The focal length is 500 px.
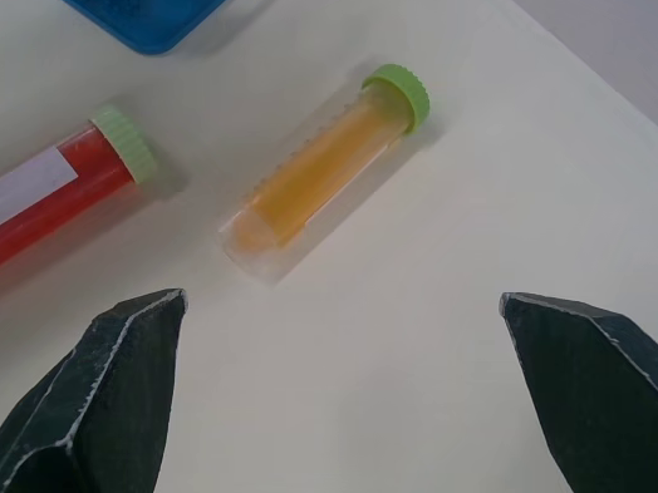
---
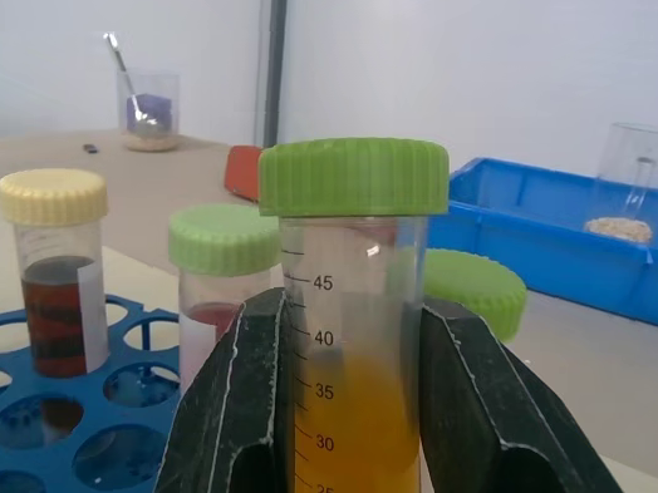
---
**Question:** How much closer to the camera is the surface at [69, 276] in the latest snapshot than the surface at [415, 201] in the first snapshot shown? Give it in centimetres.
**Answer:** 8.0 cm

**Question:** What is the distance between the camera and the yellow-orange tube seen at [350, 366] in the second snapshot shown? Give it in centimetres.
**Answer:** approximately 8.2 cm

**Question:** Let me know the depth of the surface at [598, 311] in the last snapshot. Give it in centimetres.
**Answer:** approximately 37.2 cm

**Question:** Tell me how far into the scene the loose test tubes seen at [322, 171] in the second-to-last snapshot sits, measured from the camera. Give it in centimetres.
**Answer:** approximately 22.8 cm

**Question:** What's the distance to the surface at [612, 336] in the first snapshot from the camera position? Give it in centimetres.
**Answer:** approximately 7.2 cm

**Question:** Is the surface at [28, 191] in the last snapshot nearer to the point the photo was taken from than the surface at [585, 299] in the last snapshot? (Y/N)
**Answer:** Y

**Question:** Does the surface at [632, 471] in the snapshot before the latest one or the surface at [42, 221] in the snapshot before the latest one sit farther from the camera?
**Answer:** the surface at [42, 221] in the snapshot before the latest one

